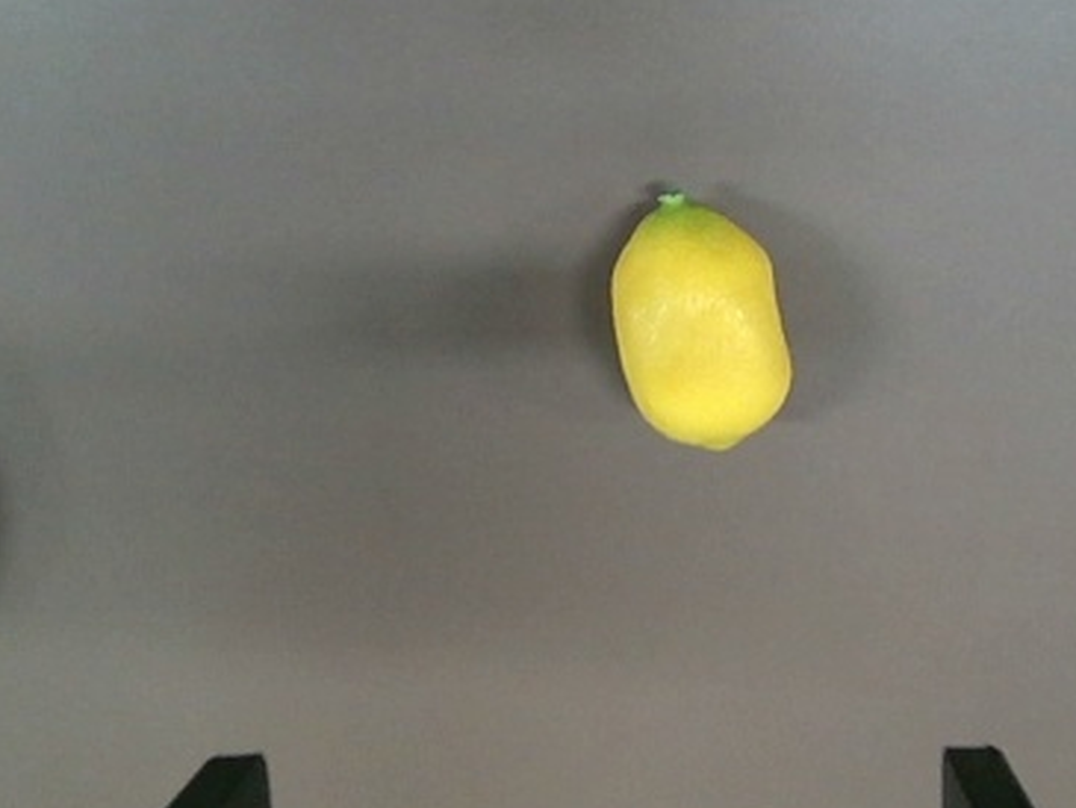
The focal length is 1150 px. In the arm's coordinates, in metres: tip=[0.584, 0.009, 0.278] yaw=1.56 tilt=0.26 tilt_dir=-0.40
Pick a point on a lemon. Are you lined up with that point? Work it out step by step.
Lemon: at (694, 284)
Where the gripper would land: (715, 285)
Error right in the picture ≈ -0.007 m
Error up in the picture ≈ 0.000 m
Picture right, in the arm's axes = (cos(yaw), sin(yaw)) = (cos(1.56), sin(1.56)) = (0.011, 1.000)
Picture up, in the arm's axes = (-sin(yaw), cos(yaw)) = (-1.000, 0.011)
Move = error right × picture right + error up × picture up = -0.007 × (0.011, 1.000) + 0.000 × (-1.000, 0.011) = (0.000, -0.007) m
Target = tip + move = (0.584, 0.009) + (0.000, -0.007) = (0.584, 0.002) m
Distance to move = √(0.000² + (-0.007)²) = 0.007 m
Lined up (within 0.02 m)? 0.007 < 0.02, so yes
